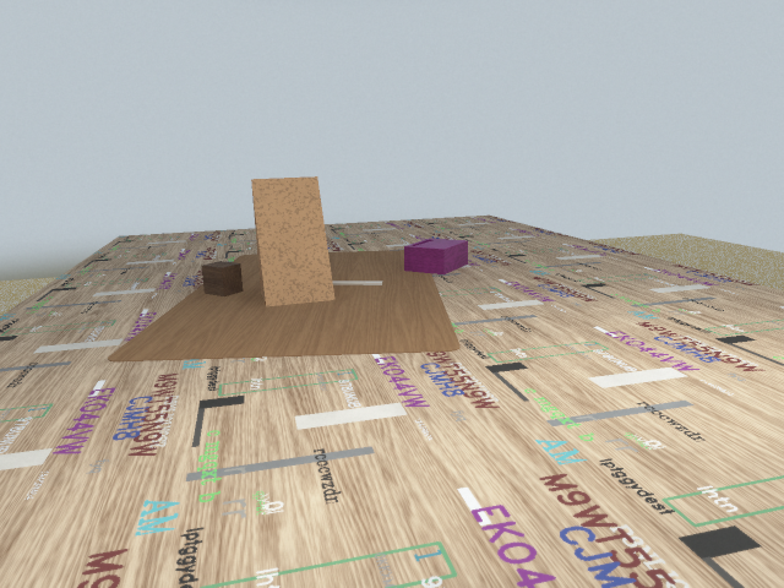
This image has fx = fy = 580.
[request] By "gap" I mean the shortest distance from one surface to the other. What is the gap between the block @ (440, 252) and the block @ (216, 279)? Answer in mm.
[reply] about 294 millimeters
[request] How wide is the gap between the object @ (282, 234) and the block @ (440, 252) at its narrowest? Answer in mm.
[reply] about 175 millimeters
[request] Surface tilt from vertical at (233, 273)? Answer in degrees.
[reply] about 0°
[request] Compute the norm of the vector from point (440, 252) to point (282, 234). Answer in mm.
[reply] about 288 millimeters
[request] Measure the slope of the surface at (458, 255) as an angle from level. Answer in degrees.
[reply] about 90°
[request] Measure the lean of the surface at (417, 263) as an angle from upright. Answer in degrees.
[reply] about 0°
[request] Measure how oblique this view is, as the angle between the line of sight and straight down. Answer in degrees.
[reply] about 76°
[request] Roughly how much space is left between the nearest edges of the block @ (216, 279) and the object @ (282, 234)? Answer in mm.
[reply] about 33 millimeters
